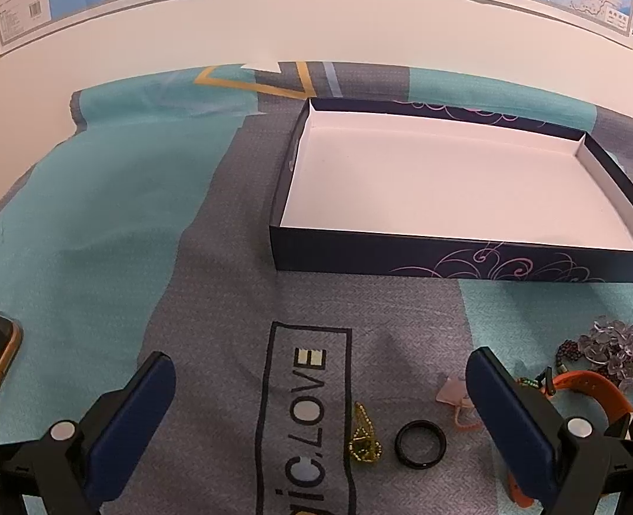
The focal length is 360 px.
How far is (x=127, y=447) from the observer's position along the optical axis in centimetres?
7.3

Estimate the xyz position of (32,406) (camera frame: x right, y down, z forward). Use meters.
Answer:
(-0.149, 0.079, 0.134)

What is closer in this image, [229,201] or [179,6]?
[229,201]

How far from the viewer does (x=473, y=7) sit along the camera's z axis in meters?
0.294

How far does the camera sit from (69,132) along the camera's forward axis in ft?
1.436

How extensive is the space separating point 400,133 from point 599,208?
0.652 feet

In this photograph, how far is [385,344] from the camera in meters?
0.170

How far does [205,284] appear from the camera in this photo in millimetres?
194

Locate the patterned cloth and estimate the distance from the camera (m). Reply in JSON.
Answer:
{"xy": [140, 236], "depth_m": 0.223}

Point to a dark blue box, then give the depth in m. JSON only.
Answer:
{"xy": [470, 264], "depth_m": 0.186}

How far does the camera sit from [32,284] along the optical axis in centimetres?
19.2

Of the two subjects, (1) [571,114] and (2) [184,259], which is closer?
(2) [184,259]

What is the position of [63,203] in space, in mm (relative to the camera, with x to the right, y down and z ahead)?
(-220, -46, 257)

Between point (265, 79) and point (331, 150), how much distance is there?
5.74 inches

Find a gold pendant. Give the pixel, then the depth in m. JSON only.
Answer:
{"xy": [364, 437], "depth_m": 0.135}

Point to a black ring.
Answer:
(421, 445)

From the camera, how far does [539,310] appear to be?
0.178m

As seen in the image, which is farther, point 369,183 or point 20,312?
point 369,183

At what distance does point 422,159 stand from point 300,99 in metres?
0.168

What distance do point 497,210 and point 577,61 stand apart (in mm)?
281

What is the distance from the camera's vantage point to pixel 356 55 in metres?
0.353
